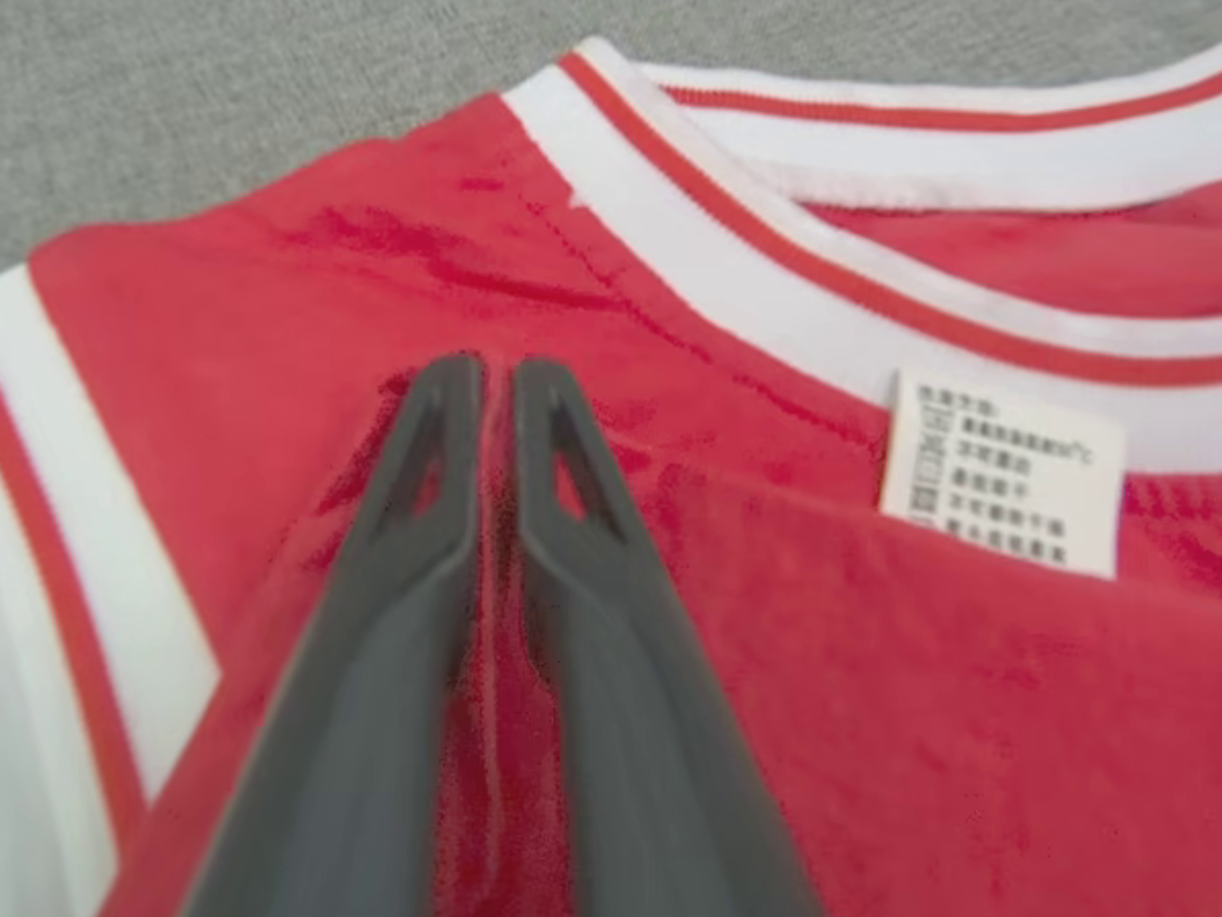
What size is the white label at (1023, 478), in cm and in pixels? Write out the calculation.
Physical size ≈ 2.6 cm
Edge pixels: (889, 447), (1119, 500)
Size in pixels = √((1119 − 889)² + (500 − 447)²) = 236 px
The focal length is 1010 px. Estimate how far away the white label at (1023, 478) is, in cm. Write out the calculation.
Distance = focal length × physical size ÷ size in pixels = 1010 × 2.6 ÷ 236 = 11.1 cm
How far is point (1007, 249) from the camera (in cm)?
13.1
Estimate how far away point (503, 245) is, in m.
0.122
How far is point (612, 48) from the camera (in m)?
0.140
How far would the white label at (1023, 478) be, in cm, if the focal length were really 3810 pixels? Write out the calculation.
Distance = focal length × physical size ÷ size in pixels = 3810 × 2.6 ÷ 236 = 42.0 cm
